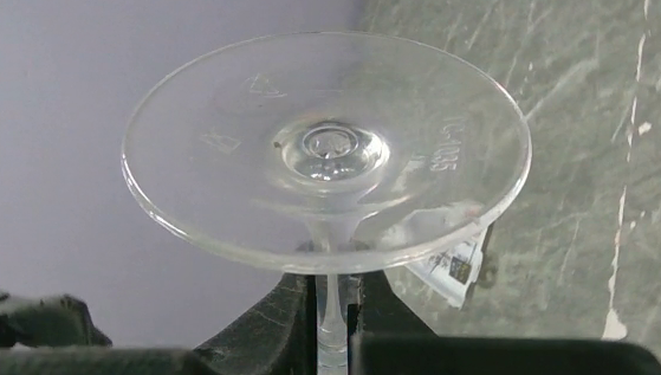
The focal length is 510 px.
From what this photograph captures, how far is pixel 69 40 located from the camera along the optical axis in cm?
67.8

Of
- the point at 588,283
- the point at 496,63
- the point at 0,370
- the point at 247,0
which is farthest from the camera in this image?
the point at 247,0

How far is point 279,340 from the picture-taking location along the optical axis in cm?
8.2

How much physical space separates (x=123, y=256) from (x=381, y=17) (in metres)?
0.47

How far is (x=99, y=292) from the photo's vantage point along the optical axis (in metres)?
0.68

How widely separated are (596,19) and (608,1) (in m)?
0.01

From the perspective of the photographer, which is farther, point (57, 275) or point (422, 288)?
point (57, 275)

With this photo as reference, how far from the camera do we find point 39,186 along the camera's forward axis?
2.153ft

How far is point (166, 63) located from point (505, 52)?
469 mm

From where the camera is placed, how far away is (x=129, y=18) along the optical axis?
2.317ft

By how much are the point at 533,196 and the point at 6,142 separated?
612mm

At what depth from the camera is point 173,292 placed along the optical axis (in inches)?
27.87

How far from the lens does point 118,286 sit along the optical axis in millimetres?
683

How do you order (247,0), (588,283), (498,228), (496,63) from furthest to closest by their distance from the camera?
(247,0)
(496,63)
(498,228)
(588,283)

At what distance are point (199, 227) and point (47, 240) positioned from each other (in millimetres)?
648

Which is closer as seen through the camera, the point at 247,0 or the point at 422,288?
the point at 422,288

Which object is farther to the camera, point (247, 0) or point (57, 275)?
point (247, 0)

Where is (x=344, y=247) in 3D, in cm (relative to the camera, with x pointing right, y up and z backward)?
(0.3, -1.1, -9.6)

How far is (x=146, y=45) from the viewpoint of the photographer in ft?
2.33

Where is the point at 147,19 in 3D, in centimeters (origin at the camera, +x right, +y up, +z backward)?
(-24.7, 22.7, -71.4)

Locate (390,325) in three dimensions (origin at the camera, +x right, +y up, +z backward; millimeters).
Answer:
(11, -24, -88)

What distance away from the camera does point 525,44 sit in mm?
425

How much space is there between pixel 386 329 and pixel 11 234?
0.69 meters
